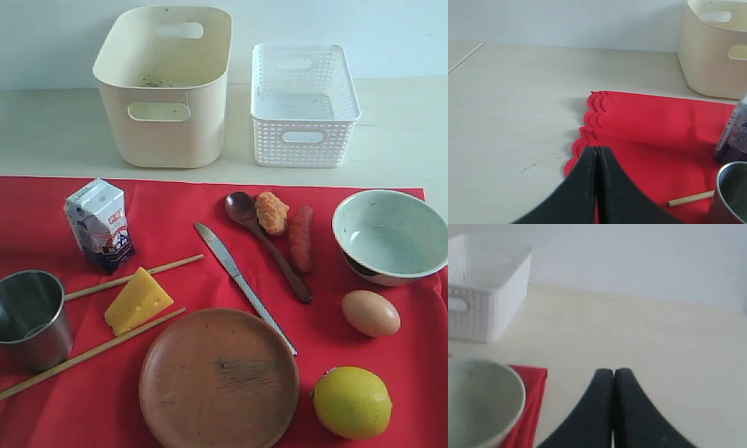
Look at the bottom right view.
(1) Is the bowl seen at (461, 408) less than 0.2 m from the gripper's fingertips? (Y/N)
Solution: N
